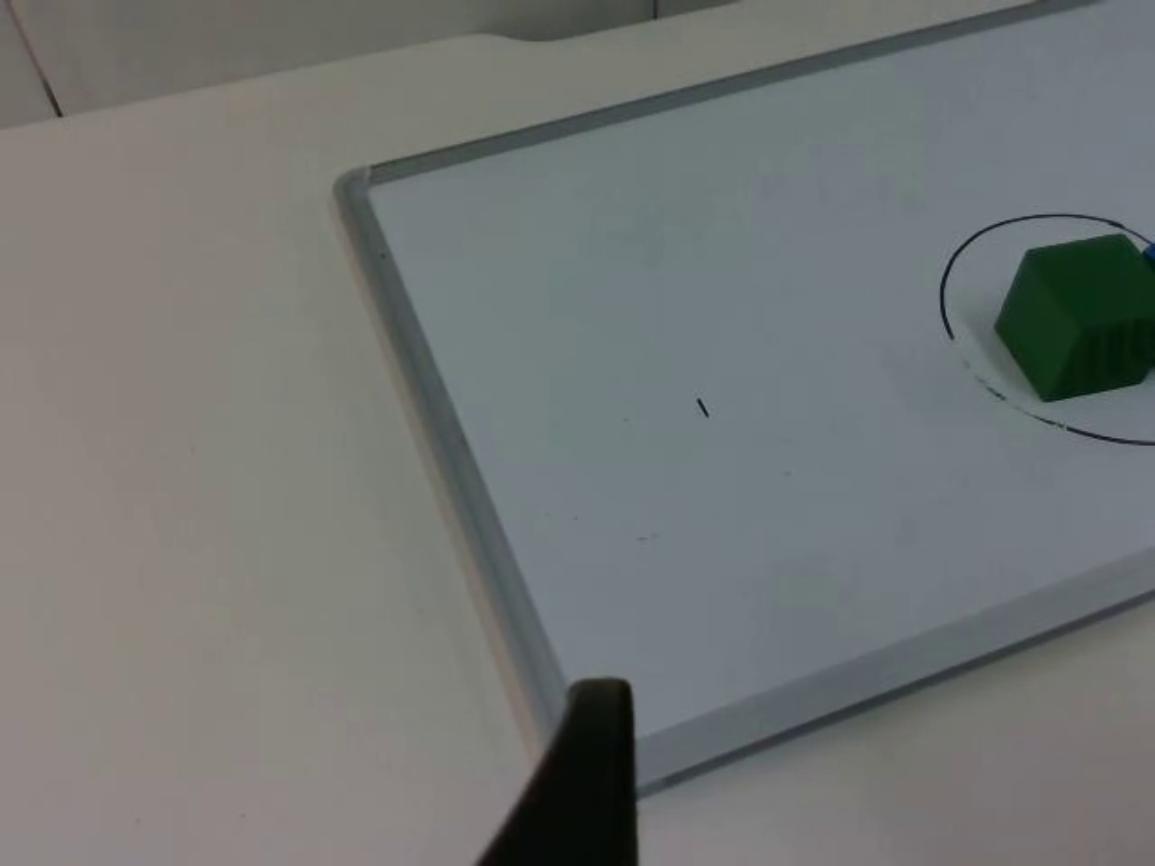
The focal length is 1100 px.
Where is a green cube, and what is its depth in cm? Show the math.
Location: (1078, 318)
Edge pixels: (1064, 244), (1091, 391)
Size in pixels = sqrt((1091 - 1064)^2 + (391 - 244)^2) = 149 px
Physical size: about 6.8 cm
Distance = focal length * physical size / size in pixels = 1100 * 6.8 / 149 = 50.2 cm
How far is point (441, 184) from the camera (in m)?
0.628
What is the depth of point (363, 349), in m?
0.547
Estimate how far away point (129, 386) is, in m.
0.534
